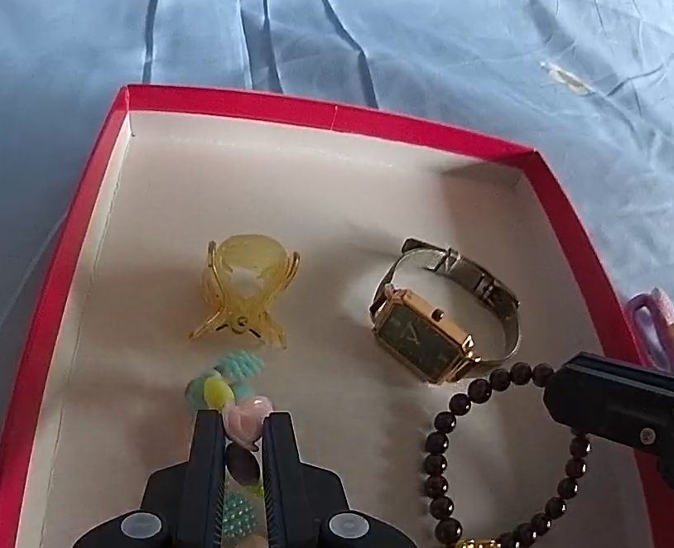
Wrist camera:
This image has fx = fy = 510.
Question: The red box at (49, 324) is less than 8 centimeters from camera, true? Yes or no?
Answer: No

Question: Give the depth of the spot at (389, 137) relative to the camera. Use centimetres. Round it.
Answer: About 24 centimeters

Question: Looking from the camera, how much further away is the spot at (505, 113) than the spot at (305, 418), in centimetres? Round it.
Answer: About 14 centimeters

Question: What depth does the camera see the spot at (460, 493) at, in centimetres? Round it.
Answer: About 15 centimeters

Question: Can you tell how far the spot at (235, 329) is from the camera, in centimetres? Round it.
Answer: About 16 centimeters

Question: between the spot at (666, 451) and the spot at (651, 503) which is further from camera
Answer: The spot at (651, 503)

